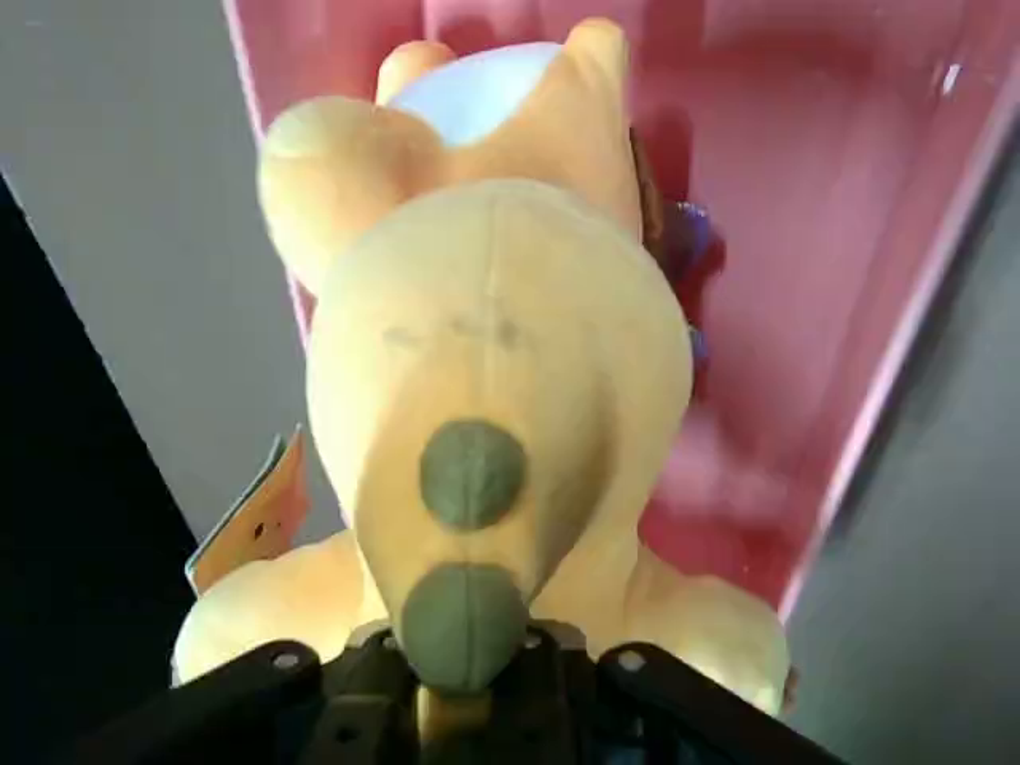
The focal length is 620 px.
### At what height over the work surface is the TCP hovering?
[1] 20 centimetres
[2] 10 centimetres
[1]

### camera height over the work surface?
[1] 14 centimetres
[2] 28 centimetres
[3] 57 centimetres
[2]

